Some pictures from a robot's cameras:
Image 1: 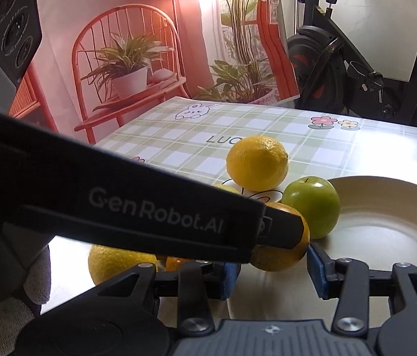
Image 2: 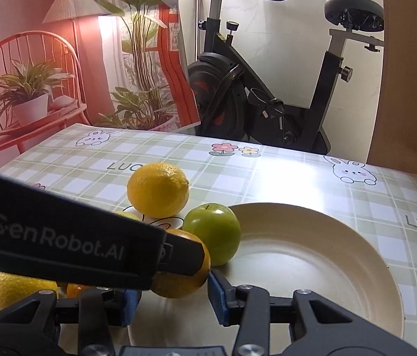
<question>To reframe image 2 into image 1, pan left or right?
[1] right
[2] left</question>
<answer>[2]</answer>
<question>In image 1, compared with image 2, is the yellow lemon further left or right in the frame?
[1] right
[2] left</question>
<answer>[1]</answer>
